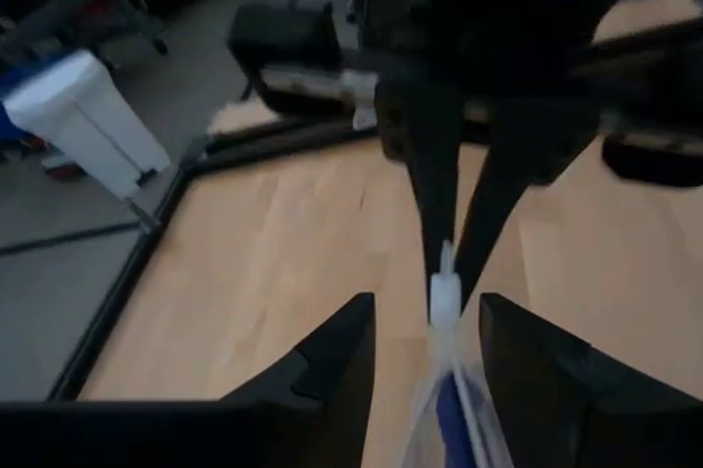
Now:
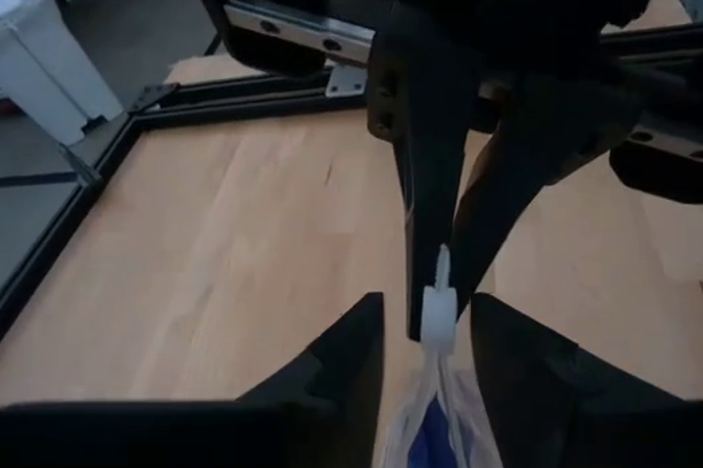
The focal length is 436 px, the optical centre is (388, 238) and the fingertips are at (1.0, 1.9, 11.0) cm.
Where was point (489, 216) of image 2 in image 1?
[487, 218]
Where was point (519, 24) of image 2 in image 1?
[498, 64]
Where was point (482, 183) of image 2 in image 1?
[479, 192]
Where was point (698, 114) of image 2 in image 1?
[663, 114]
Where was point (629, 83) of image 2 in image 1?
[596, 94]
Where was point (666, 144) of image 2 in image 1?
[644, 140]
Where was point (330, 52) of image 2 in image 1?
[347, 100]
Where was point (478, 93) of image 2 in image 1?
[464, 117]
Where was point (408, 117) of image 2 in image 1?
[410, 142]
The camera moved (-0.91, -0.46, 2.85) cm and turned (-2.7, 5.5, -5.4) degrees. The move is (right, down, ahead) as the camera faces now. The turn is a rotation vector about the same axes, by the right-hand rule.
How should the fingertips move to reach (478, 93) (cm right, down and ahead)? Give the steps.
Match in image 1: (464, 117)
Lens distortion: small
With the camera's turn undone = (464, 117) rotated by (2.7, -5.5, 5.4) degrees = (434, 102)
Shift in x = 434 - 478 = -44 px
Pixels from centre = 434 - 388 = 46 px
Depth = (focal length * move right - pixels from centre * move ahead) / shift = (436 * (-0.91) - 46 * 2.85) / (-44) = (-396.76 - 131.1) / (-44) = -527.86 / (-44) = 12.0 cm
Right of the camera = (x - centre x) * depth / focal length = (478 - 388) * 12.0 / 436 = 2.5 cm
Down from the camera = (y - centre y) * depth / focal length = (93 - 238) * 12.0 / 436 = -4.0 cm
Offset = (right, down, depth) - fingertips = (2.5, -4.0, 12.0) - (1.0, 1.9, 11.0) = (1.5, -5.9, 1.0) cm
Between the fingers? no
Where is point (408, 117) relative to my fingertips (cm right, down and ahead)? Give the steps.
Match in image 1: (410, 142)
Lens distortion: small
With the camera's turn undone = (410, 142) rotated by (2.7, -5.5, 5.4) degrees = (378, 121)
Shift in x = 378 - 408 = -30 px
Pixels from centre = 378 - 388 = -10 px
Depth = (focal length * move right - pixels from centre * move ahead) / shift = (436 * (-0.91) - (-10) * 2.85) / (-30) = (-396.76 - (-28.5)) / (-30) = -368.26 / (-30) = 12.3 cm
Right of the camera = (x - centre x) * depth / focal length = (408 - 388) * 12.3 / 436 = 0.6 cm
Down from the camera = (y - centre y) * depth / focal length = (117 - 238) * 12.3 / 436 = -3.4 cm
Offset = (right, down, depth) - fingertips = (0.6, -3.4, 12.3) - (1.0, 1.9, 11.0) = (-0.4, -5.3, 1.3) cm
Between the fingers? no
